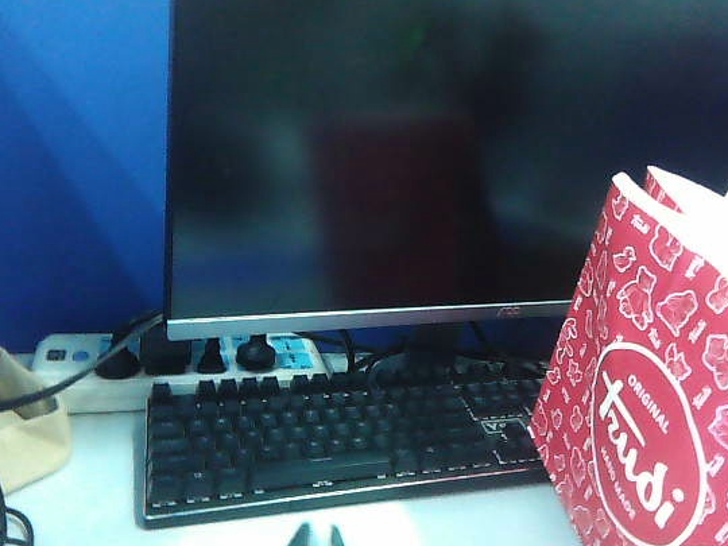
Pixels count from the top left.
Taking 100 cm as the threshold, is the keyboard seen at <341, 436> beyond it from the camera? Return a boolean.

False

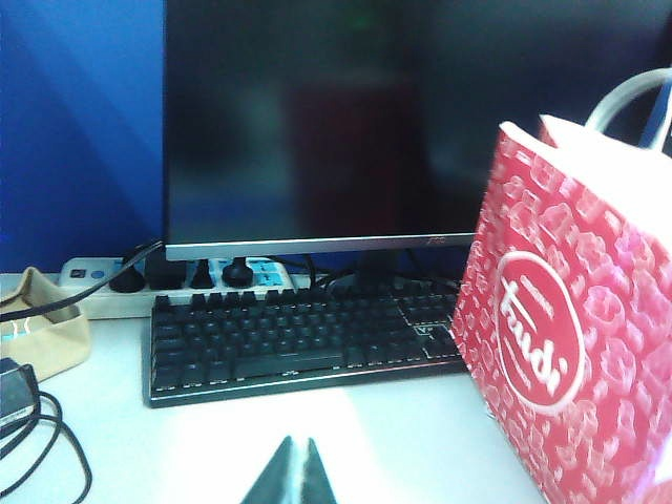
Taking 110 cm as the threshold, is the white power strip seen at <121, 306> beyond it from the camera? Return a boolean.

False

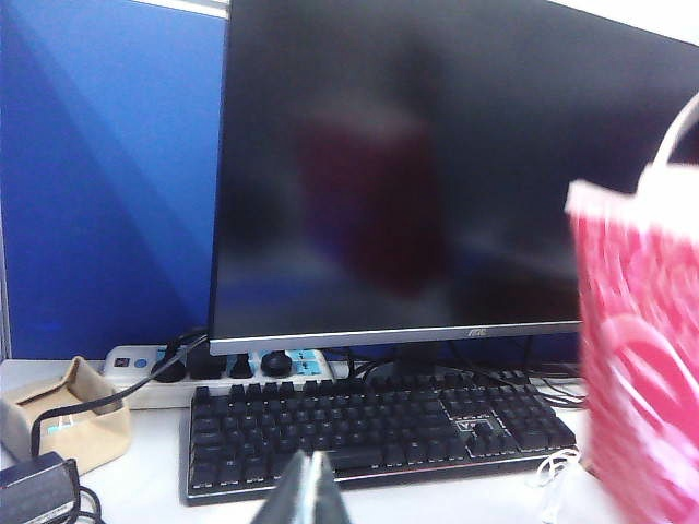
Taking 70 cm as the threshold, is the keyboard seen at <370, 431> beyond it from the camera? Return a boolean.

False

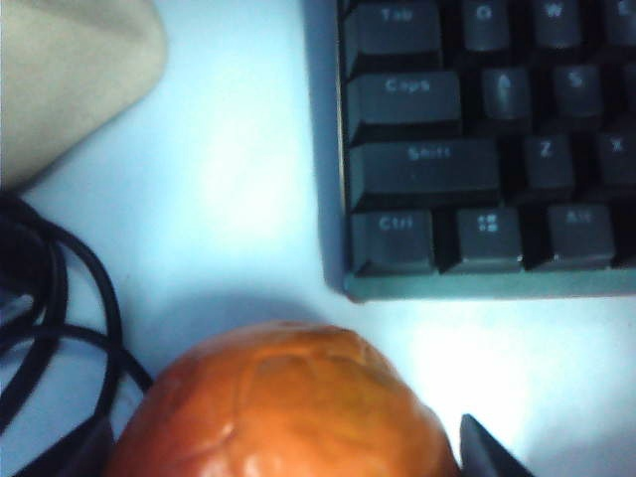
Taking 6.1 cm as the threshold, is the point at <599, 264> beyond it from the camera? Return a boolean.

True

